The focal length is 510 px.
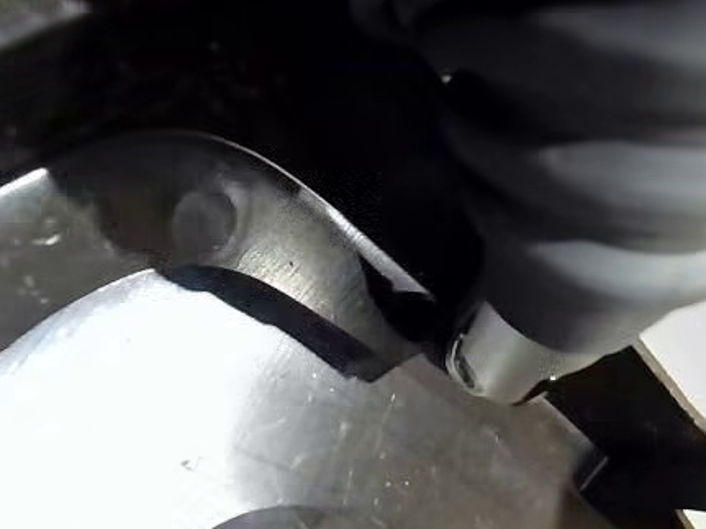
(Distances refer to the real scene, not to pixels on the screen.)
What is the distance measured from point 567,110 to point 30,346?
0.284 ft

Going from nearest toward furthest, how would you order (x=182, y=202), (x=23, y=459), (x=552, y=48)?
1. (x=552, y=48)
2. (x=23, y=459)
3. (x=182, y=202)

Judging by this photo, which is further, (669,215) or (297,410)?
(297,410)

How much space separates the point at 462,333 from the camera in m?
0.096

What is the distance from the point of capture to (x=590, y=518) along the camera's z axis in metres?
0.161

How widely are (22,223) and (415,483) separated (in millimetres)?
103

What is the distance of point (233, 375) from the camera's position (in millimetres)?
99

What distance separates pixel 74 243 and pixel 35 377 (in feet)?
0.078

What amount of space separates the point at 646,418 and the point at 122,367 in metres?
0.145

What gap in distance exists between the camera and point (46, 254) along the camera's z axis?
87 millimetres

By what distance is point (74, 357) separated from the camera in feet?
0.281

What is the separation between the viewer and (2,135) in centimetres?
8.1

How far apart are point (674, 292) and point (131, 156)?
0.296ft

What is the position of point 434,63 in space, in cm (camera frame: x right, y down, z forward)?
(1.0, -2.5, 6.9)

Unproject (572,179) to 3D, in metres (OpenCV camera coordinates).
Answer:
(0.026, -0.010, 0.064)

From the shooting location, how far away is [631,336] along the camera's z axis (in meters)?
0.079

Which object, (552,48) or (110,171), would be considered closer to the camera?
(552,48)

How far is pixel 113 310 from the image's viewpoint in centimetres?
9.1

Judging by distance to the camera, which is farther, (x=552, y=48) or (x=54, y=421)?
(x=54, y=421)

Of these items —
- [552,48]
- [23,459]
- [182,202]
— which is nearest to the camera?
[552,48]

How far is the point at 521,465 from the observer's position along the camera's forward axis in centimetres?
14.9

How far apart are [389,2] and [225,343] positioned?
0.209 ft

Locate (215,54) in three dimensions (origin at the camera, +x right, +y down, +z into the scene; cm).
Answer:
(-2.4, -3.6, 9.4)
